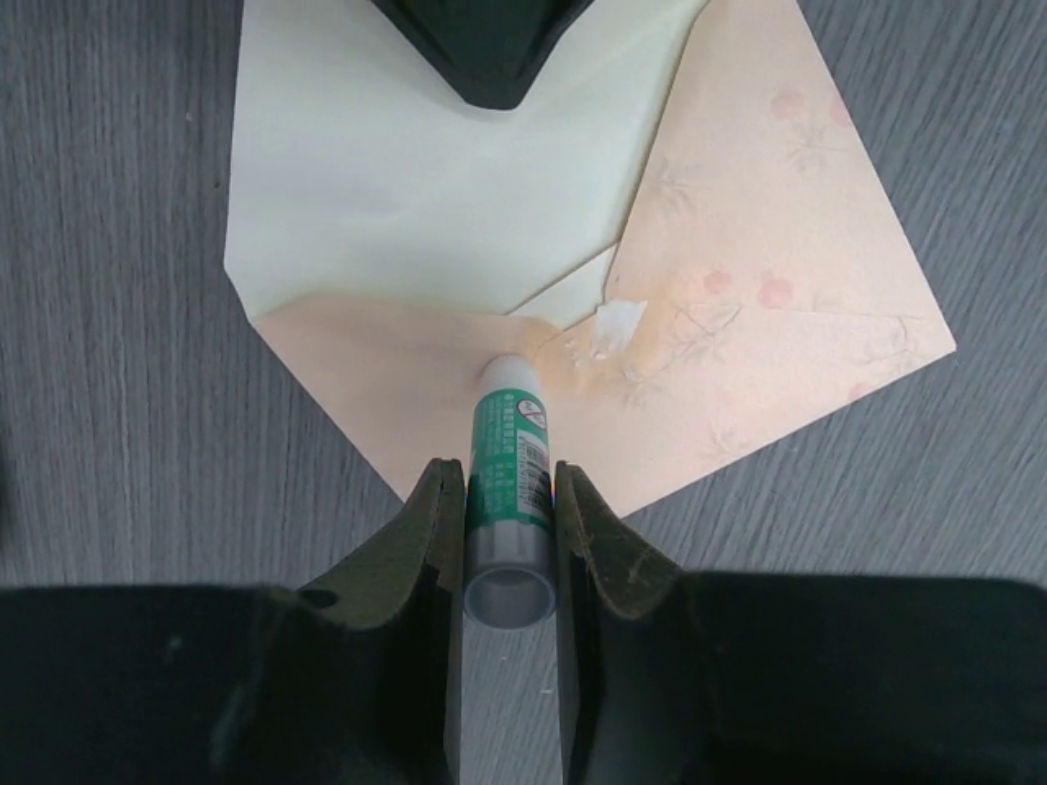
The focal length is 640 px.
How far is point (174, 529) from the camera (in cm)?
22.0
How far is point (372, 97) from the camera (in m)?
0.162
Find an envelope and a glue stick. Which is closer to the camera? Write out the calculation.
Envelope: pixel (764, 298), depth ≈ 17.2 cm
Glue stick: pixel (511, 555), depth ≈ 12.1 cm
Comparison: 12.1 < 17.2
Answer: glue stick
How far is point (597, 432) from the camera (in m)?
0.191
